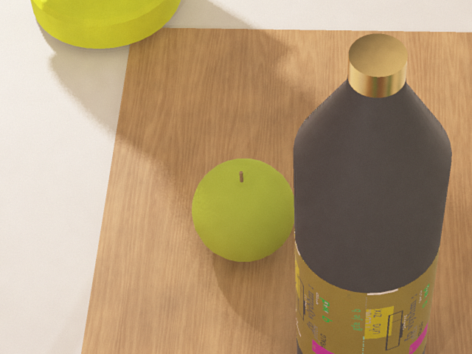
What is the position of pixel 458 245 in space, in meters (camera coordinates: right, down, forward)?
(0.165, 0.051, 0.942)

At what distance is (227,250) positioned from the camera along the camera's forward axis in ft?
2.973

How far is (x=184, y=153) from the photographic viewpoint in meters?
1.008

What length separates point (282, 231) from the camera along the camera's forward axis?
90.7 cm

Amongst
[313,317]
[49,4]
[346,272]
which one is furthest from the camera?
[49,4]

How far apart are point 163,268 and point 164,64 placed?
20.5 cm

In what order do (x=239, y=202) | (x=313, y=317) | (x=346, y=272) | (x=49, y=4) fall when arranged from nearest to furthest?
(x=346, y=272) < (x=313, y=317) < (x=239, y=202) < (x=49, y=4)

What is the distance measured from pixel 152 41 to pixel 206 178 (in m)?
0.210

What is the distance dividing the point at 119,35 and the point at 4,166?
0.496 feet

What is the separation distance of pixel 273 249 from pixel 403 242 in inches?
8.72

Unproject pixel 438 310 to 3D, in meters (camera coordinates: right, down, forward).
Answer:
(0.145, 0.096, 0.909)

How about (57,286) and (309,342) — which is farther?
(57,286)

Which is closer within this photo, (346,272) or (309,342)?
(346,272)

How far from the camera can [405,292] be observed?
748mm

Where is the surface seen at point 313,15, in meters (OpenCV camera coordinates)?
(0.067, -0.140, 1.098)

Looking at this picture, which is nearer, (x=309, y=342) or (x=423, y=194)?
(x=423, y=194)

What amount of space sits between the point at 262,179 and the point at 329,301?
0.165 meters

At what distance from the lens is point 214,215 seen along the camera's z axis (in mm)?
897

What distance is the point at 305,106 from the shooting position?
1.032 metres

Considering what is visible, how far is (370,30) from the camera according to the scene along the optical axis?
3.556ft

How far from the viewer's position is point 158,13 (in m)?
1.073

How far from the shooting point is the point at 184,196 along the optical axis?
98.2 cm

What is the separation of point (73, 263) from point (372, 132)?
363 millimetres
